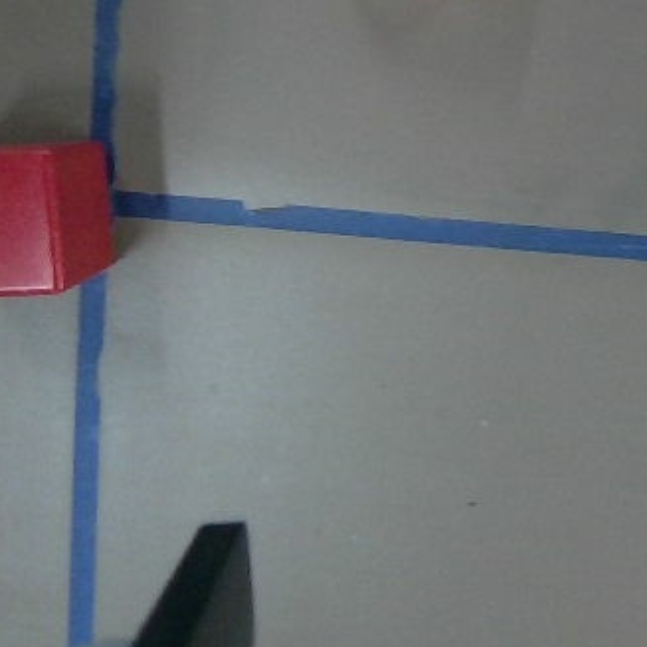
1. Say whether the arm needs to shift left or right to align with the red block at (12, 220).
left
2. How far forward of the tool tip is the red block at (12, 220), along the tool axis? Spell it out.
fourteen centimetres
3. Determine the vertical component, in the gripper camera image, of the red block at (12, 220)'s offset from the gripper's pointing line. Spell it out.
up four centimetres
